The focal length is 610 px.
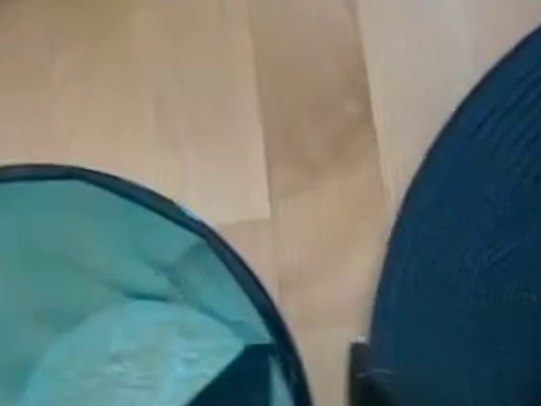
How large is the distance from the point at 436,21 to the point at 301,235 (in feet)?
0.362

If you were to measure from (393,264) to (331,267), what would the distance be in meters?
0.024

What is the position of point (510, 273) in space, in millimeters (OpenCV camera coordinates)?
(91, 27, 232)

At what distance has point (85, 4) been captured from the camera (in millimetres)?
290

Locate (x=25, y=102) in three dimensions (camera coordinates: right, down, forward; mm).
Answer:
(-112, -45, 278)

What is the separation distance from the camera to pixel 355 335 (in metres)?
0.235

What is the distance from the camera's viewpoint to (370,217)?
249 millimetres

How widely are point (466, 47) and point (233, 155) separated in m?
0.108

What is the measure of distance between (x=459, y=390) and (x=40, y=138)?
205 mm

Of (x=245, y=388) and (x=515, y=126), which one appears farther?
(x=515, y=126)

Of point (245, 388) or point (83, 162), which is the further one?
point (83, 162)

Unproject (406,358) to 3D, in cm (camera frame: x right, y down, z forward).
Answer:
(5.1, 5.9, 22.7)

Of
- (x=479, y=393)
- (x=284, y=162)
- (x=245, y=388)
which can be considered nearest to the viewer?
(x=245, y=388)

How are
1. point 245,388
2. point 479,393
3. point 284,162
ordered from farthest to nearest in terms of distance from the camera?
point 284,162 → point 479,393 → point 245,388

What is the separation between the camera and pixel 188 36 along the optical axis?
11.02 inches

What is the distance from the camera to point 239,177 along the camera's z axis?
259mm

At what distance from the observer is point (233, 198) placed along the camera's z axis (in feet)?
0.841

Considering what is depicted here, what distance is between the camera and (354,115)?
26.2 centimetres

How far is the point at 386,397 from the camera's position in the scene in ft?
0.264

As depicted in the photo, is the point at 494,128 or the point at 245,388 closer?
the point at 245,388

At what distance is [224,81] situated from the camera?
0.272 m

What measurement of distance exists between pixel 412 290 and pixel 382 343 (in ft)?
0.077

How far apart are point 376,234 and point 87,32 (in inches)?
6.34
